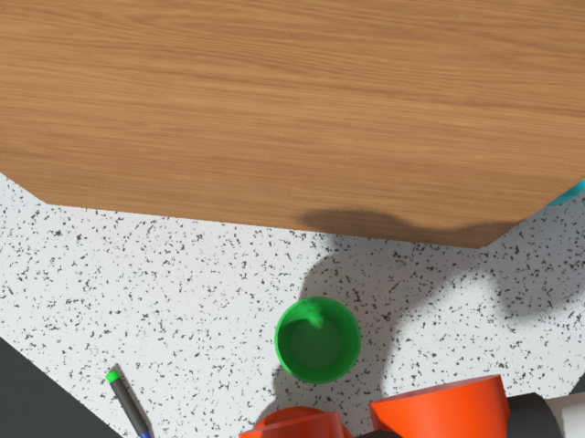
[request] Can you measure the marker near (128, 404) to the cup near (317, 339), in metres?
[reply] 0.213 metres
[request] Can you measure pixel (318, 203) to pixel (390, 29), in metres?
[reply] 0.322 metres
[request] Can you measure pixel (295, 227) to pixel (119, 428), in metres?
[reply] 0.288 metres
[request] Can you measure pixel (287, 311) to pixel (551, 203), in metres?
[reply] 0.322 metres
